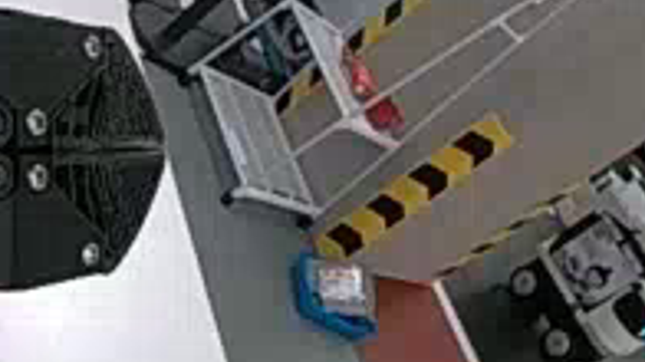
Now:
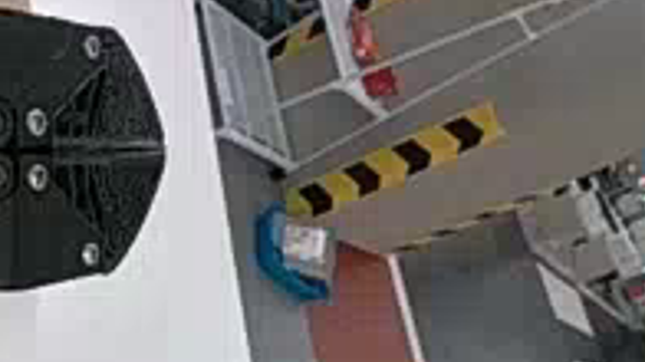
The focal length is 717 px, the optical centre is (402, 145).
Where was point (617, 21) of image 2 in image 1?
[601, 7]
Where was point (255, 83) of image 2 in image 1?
[266, 139]
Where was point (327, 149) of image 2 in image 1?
[347, 189]
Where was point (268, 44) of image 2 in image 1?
[273, 99]
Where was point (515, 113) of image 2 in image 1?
[518, 117]
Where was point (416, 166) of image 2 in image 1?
[435, 188]
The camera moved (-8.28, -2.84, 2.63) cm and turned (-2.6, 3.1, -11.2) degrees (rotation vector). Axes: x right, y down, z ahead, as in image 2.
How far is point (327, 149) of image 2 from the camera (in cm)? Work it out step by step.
Match in image 1: (347, 189)
Lens distortion: small
With the camera's turn undone = (347, 189) rotated by (2.6, -3.1, 11.2) degrees = (304, 141)
Shift in x = 304 − 327 = -23 px
Pixels from centre = 304 − 402 = -98 px
Depth = (focal length × move right − pixels from centre × move ahead) / shift = (717 × (-8.28) − (-98) × 2.63) / (-23) = (-5936.76 − (-257.74)) / (-23) = -5679.02 / (-23) = 246.9 cm
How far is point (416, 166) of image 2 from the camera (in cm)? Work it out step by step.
Match in image 1: (435, 188)
Lens distortion: small
With the camera's turn undone = (435, 188) rotated by (2.6, -3.1, 11.2) degrees = (391, 157)
Shift in x = 391 − 416 = -25 px
Pixels from centre = 391 − 402 = -11 px
Depth = (focal length × move right − pixels from centre × move ahead) / shift = (717 × (-8.28) − (-11) × 2.63) / (-25) = (-5936.76 − (-28.93)) / (-25) = -5907.83 / (-25) = 236.3 cm
